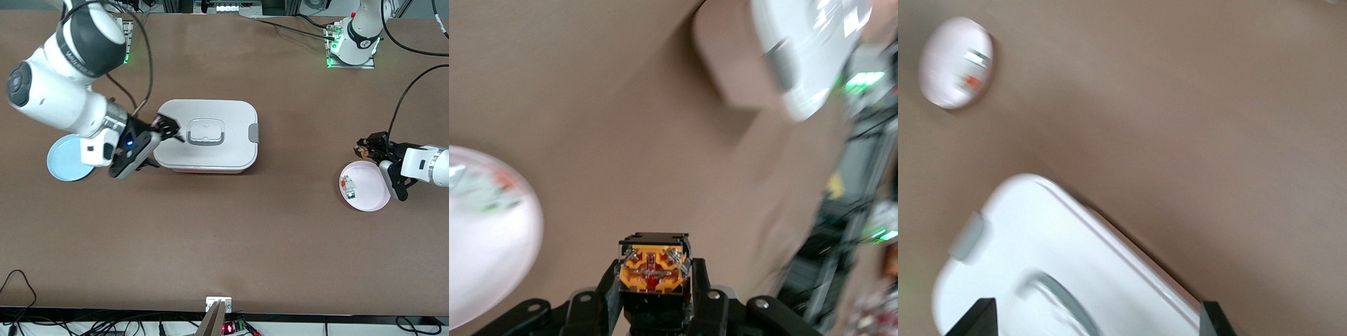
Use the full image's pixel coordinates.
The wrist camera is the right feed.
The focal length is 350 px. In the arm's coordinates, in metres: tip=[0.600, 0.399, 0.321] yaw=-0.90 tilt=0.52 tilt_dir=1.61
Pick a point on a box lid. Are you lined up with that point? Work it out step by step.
Box lid: pixel (1015, 226)
Going straight down, the gripper lands at: (1218, 267)
Error right in the picture ≈ -0.202 m
Error up in the picture ≈ 0.054 m
Picture right, in the arm's axes = (cos(yaw), sin(yaw)) = (cos(-0.90), sin(-0.90)) = (0.622, -0.783)
Picture up, in the arm's axes = (-sin(yaw), cos(yaw)) = (0.783, 0.622)
Move = error right × picture right + error up × picture up = -0.202 × (0.622, -0.783) + 0.054 × (0.783, 0.622) = (-0.083, 0.192) m
Goal = tip + move = (0.600, 0.399) + (-0.083, 0.192) = (0.517, 0.591) m
Length of the move = √((-0.083)² + 0.192²) = 0.209 m
Lined up (within 0.02 m)? 0.209 ≥ 0.02, so no
